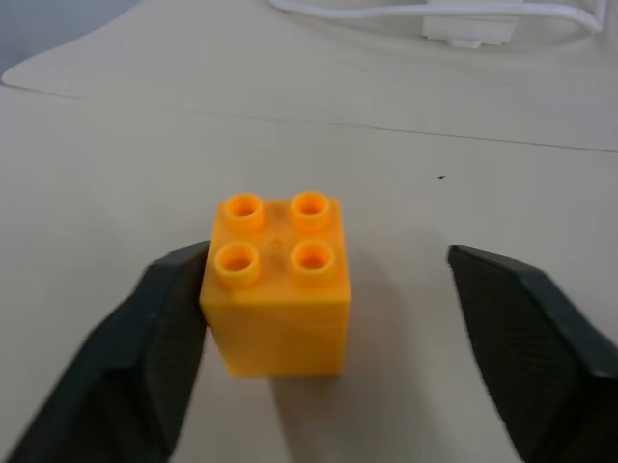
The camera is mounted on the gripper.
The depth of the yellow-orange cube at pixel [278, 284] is 7.9 centimetres.
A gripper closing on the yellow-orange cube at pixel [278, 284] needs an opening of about 3.1 centimetres.
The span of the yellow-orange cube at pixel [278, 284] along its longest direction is 4.6 centimetres.
